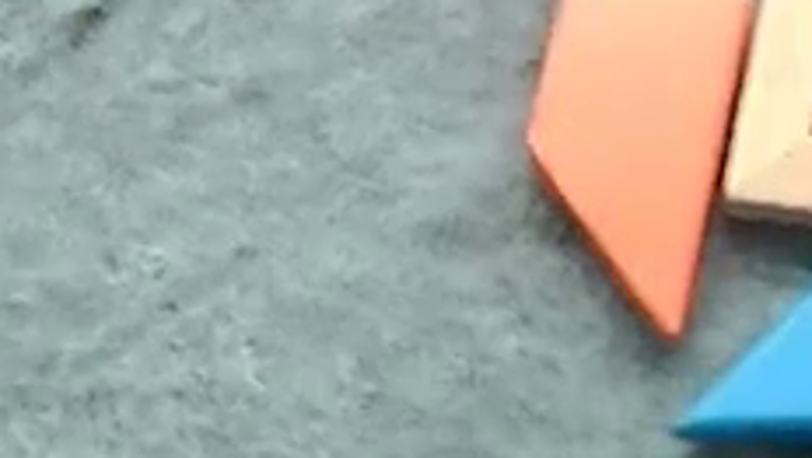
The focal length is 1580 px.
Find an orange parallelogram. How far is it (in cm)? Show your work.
Pixel: (652, 15)
Edge pixels: (544, 65), (729, 104)
Apparent size = √((729 - 544)² + (104 - 65)²) = 189 px
Real size ≈ 2.5 cm
Depth = focal length × real size / apparent size = 1580 × 2.5 / 189 = 20.9 cm
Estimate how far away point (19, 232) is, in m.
0.246
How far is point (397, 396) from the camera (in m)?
0.223
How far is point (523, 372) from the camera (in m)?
0.219
